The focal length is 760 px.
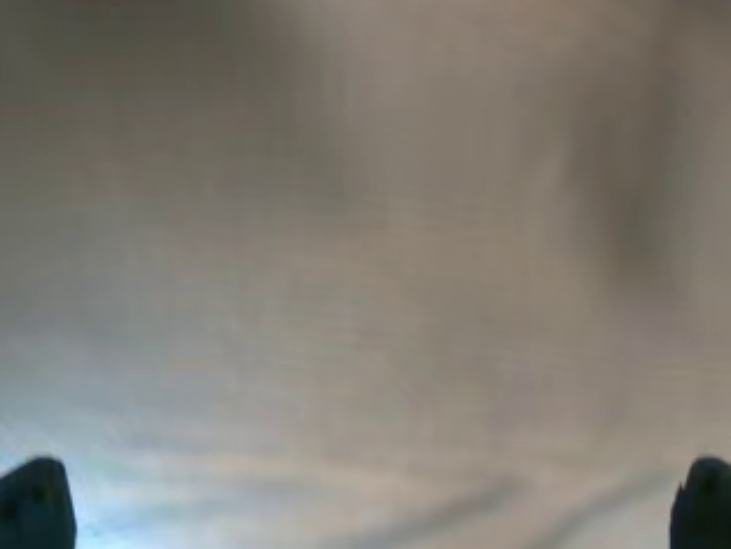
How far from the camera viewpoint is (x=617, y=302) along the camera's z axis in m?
0.335

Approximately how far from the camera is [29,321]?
224mm

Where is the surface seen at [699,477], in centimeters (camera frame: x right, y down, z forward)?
(4.0, 2.4, 9.1)

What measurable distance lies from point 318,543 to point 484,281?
11.5cm

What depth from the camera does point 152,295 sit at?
241mm

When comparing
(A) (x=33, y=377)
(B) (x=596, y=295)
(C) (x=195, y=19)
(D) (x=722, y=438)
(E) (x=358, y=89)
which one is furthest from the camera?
(D) (x=722, y=438)

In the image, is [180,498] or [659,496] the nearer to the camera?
[180,498]

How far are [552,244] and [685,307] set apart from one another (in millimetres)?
84

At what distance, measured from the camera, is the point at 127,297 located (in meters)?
0.237

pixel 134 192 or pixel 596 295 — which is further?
pixel 596 295

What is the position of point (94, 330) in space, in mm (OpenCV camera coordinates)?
(-82, 17, 232)

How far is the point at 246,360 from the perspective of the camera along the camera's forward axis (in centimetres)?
25.5

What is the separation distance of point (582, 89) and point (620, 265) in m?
0.079

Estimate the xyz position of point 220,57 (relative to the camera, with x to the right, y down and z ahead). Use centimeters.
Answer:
(-4.9, -7.3, 25.1)

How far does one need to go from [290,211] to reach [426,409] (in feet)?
0.297

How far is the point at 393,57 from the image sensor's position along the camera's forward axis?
283mm

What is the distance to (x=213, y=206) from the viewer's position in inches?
9.85

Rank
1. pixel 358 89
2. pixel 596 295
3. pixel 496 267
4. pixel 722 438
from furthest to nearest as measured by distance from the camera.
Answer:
pixel 722 438, pixel 596 295, pixel 496 267, pixel 358 89

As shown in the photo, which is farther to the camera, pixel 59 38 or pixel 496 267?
pixel 496 267

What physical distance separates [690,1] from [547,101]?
0.110 m

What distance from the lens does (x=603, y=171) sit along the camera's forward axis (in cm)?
33.3

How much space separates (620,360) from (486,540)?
0.322 feet

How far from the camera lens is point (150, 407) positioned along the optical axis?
0.240 m
